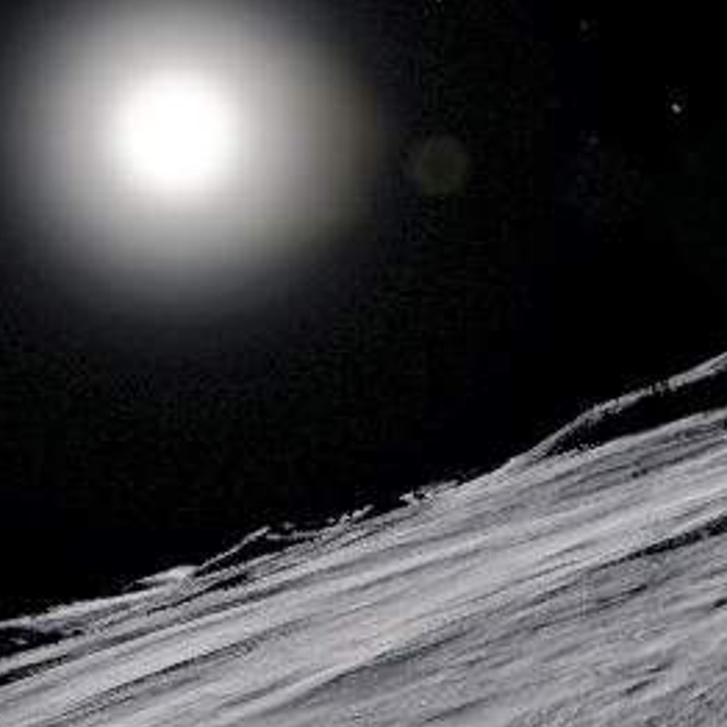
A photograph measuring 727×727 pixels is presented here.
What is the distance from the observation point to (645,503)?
31.4 m

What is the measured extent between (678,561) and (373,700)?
5830 mm

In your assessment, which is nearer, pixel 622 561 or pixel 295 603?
pixel 622 561

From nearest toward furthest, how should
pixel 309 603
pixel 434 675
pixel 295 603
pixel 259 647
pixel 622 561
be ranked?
pixel 434 675 < pixel 622 561 < pixel 259 647 < pixel 309 603 < pixel 295 603

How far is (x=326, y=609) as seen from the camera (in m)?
35.7

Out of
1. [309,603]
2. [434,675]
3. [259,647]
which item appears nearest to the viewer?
[434,675]

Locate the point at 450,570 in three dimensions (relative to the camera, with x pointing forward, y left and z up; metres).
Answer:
(32.74, -3.42, -6.83)

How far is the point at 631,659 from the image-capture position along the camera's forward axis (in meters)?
10.8

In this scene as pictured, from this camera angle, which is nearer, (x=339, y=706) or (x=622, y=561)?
(x=339, y=706)

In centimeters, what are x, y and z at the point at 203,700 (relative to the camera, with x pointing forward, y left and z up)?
(2310, 322, -728)

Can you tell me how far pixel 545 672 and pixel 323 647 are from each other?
13.3 metres

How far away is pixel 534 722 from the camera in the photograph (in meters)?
9.88

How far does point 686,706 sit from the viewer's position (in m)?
8.39

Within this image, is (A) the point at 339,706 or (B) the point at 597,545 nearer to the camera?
(A) the point at 339,706

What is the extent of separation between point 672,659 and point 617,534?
50.4 feet

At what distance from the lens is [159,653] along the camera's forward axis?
146ft

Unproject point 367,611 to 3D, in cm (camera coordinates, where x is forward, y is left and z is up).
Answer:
(2911, -53, -710)

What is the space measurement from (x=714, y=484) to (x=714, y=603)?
740 inches

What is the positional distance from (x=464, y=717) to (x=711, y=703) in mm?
3798

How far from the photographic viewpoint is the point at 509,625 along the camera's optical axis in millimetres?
16679

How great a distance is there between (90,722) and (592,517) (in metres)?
16.9

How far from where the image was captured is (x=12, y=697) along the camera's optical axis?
5131cm

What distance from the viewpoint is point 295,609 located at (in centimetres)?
4148
